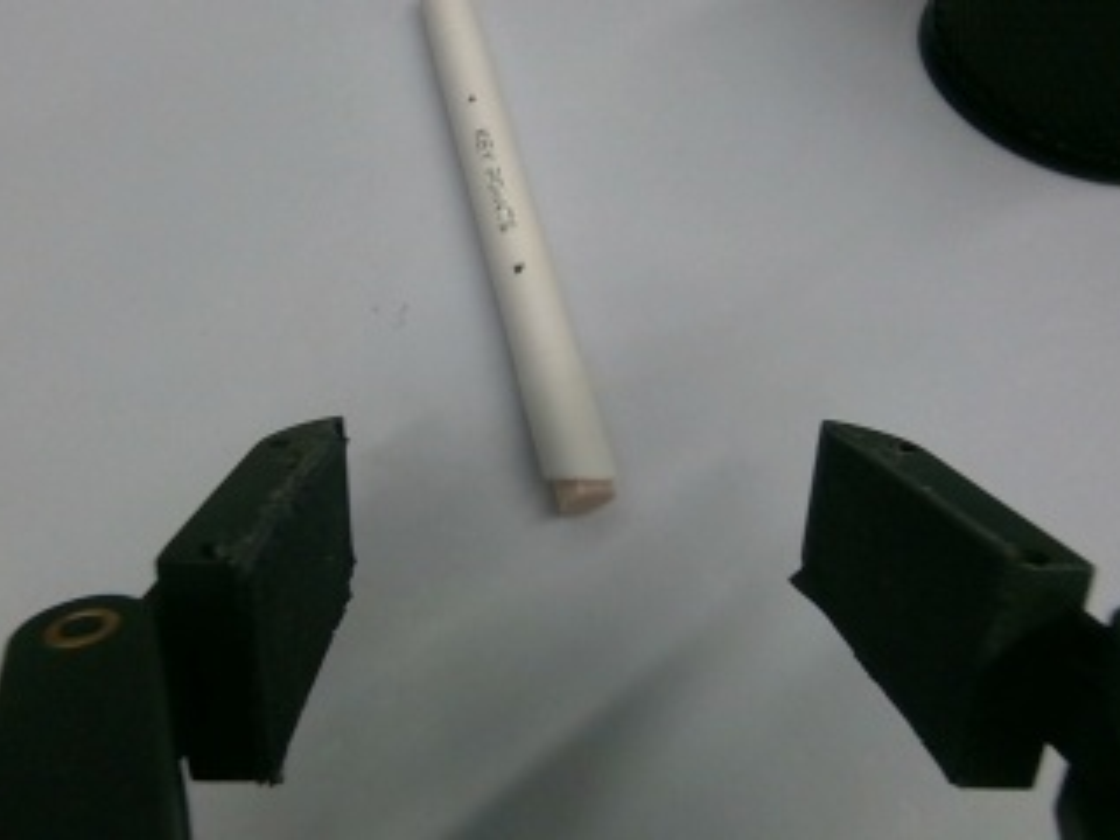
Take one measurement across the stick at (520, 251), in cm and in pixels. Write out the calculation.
Actual size ≈ 1.2 cm
Opposite edges: (486, 262), (544, 245)
Size in pixels = √((544 − 486)² + (262 − 245)²) = 60 px
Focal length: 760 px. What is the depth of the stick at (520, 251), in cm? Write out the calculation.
Distance from the camera = focal length × actual size / size in pixels = 760 × 1.2 / 60 = 15.2 cm
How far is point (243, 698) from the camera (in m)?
0.07
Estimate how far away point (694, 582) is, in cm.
13.6
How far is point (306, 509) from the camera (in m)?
0.08
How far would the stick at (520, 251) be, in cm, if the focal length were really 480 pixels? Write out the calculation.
Distance from the camera = focal length × actual size / size in pixels = 480 × 1.2 / 60 = 9.6 cm
